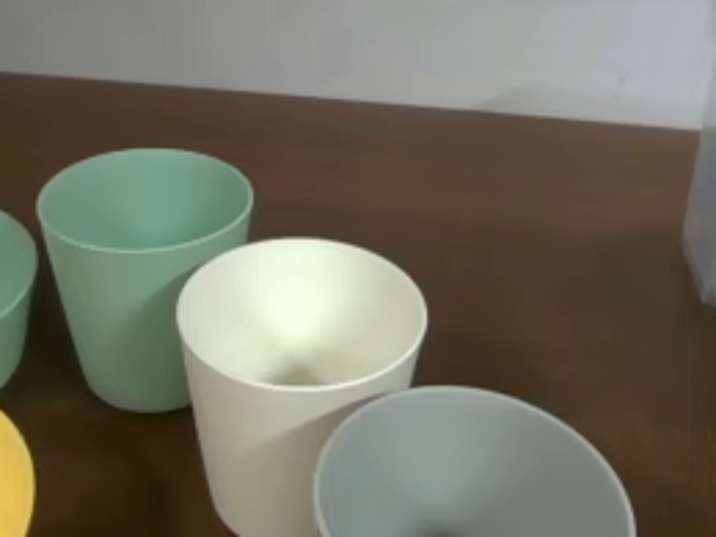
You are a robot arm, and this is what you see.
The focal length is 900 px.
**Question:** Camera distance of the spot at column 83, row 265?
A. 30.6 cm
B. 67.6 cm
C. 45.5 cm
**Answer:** A

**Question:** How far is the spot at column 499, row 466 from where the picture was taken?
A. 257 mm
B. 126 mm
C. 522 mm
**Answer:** A

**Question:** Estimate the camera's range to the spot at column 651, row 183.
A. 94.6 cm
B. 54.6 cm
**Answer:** B

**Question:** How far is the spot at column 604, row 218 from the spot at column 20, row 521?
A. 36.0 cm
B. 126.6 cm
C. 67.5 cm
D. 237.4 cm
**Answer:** A

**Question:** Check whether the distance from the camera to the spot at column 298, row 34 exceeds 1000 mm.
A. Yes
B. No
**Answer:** B

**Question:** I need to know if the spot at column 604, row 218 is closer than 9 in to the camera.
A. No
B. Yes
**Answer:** A

